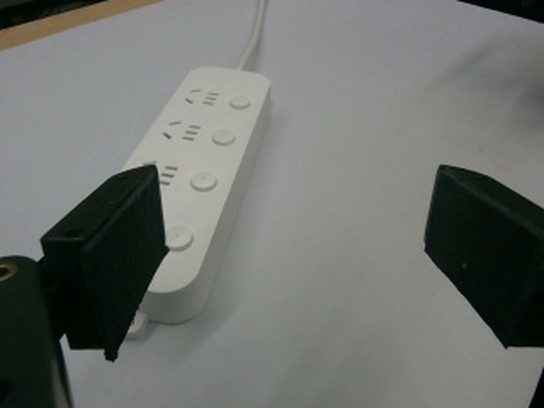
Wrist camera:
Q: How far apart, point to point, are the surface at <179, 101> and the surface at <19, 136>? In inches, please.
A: 5.3 in.
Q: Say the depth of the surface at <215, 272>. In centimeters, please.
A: 20.7 cm.
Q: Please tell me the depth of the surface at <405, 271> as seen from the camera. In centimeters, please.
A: 21.9 cm.
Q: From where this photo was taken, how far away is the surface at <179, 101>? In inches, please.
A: 10.8 in.
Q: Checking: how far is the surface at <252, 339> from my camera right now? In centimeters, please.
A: 18.7 cm.
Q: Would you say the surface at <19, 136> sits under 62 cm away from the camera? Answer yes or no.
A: Yes.
